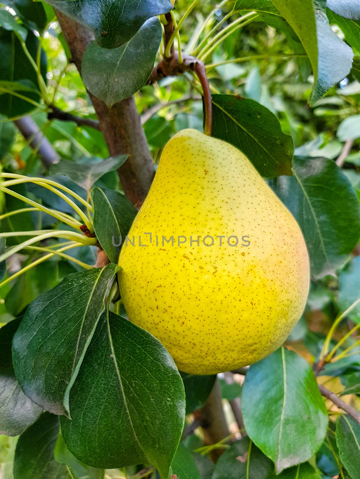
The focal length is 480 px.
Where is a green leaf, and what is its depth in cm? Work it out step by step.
Position in the image: (58, 337)
Endpoints: (31, 399), (90, 269)
Size in the image = √((90 - 31)² + (399 - 269)²) = 143 px
True size ≈ 5.5 cm
Distance from the camera = focal length · true size / size in the image = 480 · 5.5 / 143 = 18.5 cm
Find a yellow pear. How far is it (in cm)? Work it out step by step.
Position in the image: (212, 260)
Endpoints: (195, 131), (230, 368)
Size in the image = √((230 - 195)² + (368 - 131)²) = 240 px
True size ≈ 9.6 cm
Distance from the camera = focal length · true size / size in the image = 480 · 9.6 / 240 = 19.2 cm
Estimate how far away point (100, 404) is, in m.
0.180
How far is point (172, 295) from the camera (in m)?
0.185
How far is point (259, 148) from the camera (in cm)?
25.0
